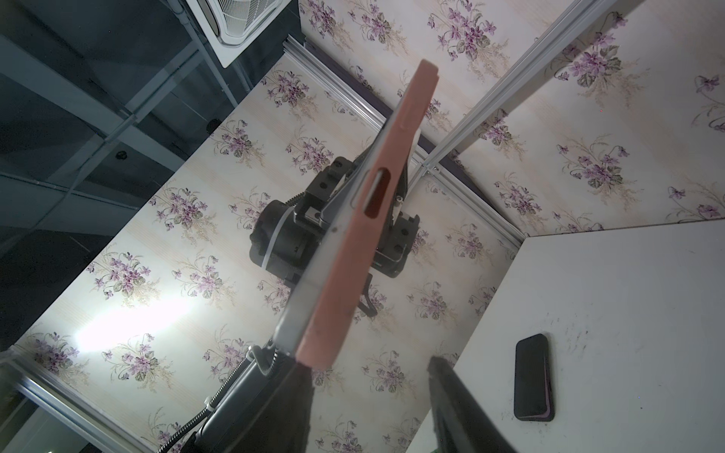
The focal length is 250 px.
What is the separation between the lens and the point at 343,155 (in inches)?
31.29

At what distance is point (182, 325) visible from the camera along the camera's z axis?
2.197 feet

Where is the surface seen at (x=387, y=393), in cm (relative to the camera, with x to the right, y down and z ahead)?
(6.5, 45.6, 73.8)

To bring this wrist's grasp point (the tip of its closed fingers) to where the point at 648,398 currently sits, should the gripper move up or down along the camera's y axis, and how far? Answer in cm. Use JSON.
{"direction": "down", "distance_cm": 16.8}

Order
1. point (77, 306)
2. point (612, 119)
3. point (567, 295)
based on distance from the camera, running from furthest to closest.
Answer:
1. point (77, 306)
2. point (567, 295)
3. point (612, 119)

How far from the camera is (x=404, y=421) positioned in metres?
0.733

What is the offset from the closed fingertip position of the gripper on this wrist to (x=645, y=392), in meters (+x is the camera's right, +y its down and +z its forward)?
(0.385, 0.164, 0.254)

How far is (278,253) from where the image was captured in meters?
0.301

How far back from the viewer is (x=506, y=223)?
81.2cm

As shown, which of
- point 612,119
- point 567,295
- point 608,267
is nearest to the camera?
point 612,119

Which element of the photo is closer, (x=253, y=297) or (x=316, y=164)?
(x=253, y=297)

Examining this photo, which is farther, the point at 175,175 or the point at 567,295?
the point at 175,175

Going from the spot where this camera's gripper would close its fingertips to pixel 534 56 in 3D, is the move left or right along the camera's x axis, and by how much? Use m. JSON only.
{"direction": "right", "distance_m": 0.252}

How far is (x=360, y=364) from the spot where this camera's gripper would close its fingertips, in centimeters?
72.1

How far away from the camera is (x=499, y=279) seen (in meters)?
0.829

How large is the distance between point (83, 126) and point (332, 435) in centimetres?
265.0

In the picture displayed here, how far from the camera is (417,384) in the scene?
753mm

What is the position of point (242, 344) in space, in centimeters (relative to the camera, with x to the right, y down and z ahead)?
(-33.3, 30.4, 69.1)

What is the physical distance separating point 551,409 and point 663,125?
1.518 ft

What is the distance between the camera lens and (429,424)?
0.658 meters

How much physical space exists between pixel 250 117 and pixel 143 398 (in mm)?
748

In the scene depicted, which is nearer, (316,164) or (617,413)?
(617,413)

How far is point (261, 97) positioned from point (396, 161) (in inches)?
31.76

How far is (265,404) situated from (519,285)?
764 mm

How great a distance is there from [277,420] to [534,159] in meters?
0.722

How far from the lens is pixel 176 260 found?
2.240ft

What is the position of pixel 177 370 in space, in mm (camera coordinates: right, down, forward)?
(-486, 350, 657)
